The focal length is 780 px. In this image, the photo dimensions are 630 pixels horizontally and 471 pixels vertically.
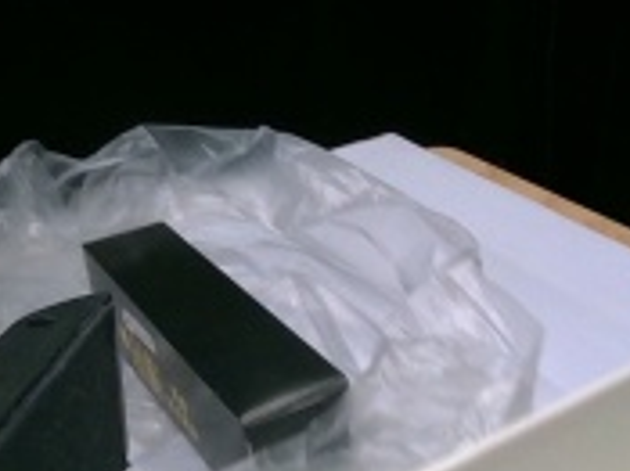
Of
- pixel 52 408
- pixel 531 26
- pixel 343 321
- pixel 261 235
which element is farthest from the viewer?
pixel 531 26

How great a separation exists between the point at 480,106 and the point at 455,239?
4.073ft

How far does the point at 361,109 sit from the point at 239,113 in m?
0.246

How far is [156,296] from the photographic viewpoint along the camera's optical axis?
36.7 centimetres

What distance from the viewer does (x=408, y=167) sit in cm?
64.5

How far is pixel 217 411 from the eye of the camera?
301mm

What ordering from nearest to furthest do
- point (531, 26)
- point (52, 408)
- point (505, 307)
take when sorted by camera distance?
1. point (52, 408)
2. point (505, 307)
3. point (531, 26)

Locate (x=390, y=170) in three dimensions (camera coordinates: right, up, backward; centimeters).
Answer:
(6.2, 5.2, -63.6)

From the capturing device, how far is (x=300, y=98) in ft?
4.200

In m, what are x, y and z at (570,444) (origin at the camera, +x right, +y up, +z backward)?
(0.087, -0.071, -0.259)

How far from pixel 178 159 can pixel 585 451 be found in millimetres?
299

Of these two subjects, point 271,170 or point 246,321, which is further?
point 271,170

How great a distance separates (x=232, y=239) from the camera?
520 millimetres

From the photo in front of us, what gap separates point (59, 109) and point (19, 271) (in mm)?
683

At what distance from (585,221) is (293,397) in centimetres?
36.5

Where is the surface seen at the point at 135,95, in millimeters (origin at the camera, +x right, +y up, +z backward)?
(-249, 194, -1109)

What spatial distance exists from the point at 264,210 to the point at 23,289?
0.148 metres

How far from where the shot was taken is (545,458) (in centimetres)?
25.4

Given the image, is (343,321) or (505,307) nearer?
(505,307)

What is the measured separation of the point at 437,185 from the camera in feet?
2.003

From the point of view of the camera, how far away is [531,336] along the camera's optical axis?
296 millimetres

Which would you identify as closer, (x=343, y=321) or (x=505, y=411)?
(x=505, y=411)

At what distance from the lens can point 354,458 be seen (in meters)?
0.276
